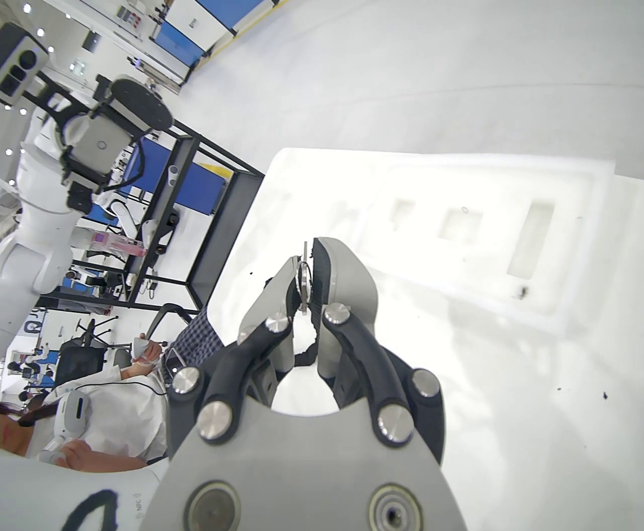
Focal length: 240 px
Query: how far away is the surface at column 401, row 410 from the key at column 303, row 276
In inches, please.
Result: I'd say 2.5 inches.
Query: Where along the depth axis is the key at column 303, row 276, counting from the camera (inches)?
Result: That's 4.3 inches.
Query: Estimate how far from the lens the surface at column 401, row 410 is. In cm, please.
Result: Roughly 6.1 centimeters.
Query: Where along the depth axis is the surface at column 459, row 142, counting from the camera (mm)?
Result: Somewhere near 1001 millimeters.
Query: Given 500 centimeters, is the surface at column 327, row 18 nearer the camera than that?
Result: yep
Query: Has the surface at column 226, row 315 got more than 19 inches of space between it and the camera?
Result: yep
